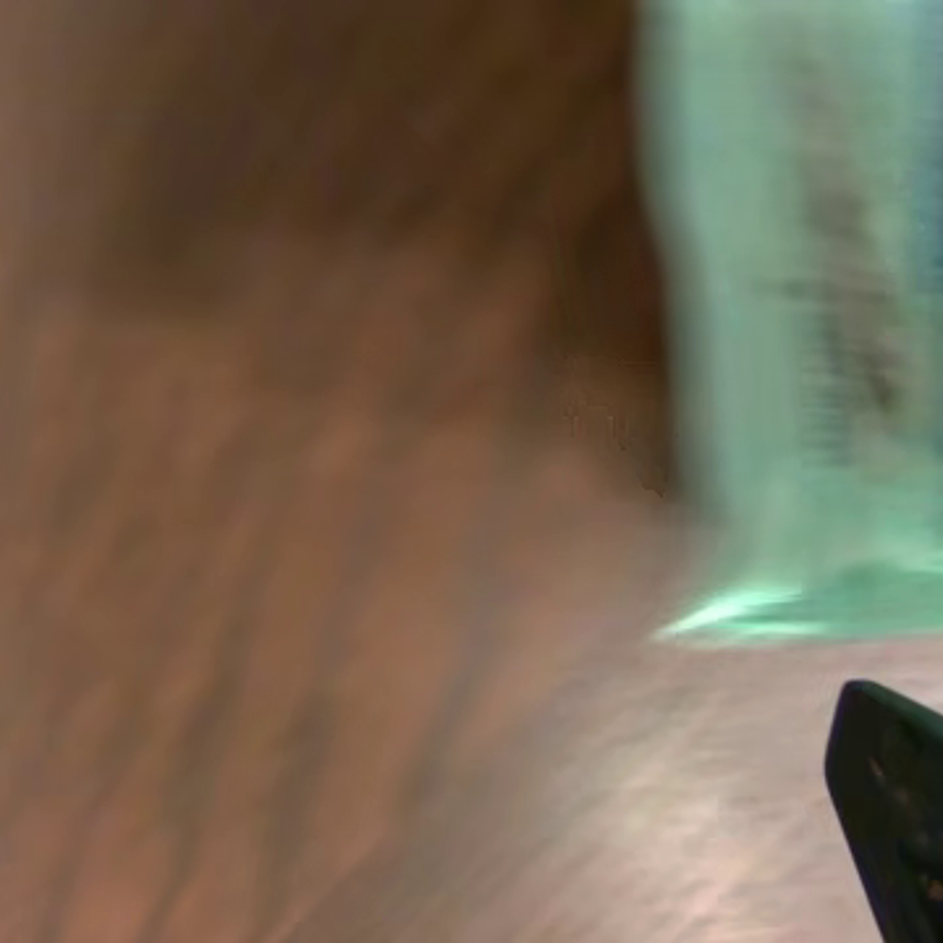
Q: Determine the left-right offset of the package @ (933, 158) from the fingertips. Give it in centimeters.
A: 7.4 centimeters right, approximately.
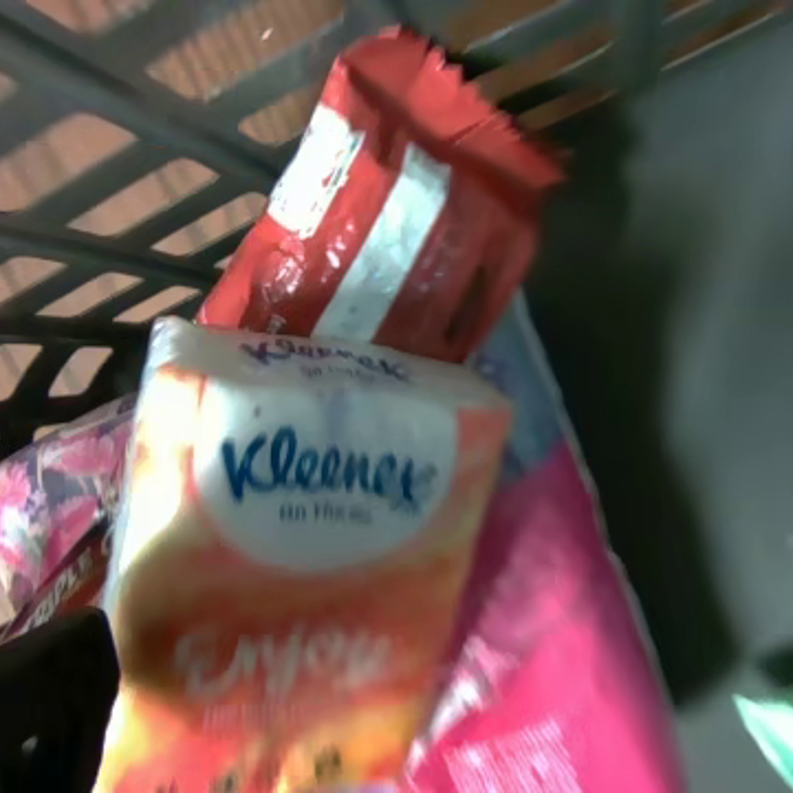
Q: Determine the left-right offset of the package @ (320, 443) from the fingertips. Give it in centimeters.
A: 1.6 centimeters left, approximately.
